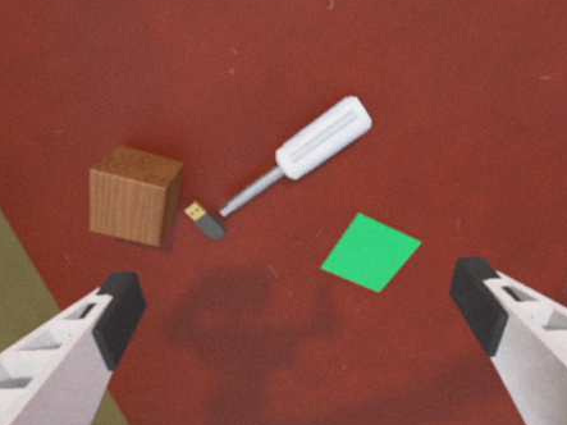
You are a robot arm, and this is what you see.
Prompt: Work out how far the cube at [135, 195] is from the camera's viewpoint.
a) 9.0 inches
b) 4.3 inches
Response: a) 9.0 inches

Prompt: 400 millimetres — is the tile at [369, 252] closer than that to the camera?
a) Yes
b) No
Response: a) Yes

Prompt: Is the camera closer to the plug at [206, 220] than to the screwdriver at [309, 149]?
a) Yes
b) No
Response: b) No

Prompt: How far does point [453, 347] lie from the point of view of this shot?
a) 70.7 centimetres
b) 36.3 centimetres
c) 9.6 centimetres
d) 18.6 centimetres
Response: b) 36.3 centimetres

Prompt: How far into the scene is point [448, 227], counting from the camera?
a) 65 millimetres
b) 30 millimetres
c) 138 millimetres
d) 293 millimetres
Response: d) 293 millimetres

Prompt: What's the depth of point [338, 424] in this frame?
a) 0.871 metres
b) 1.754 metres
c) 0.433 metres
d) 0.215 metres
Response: c) 0.433 metres

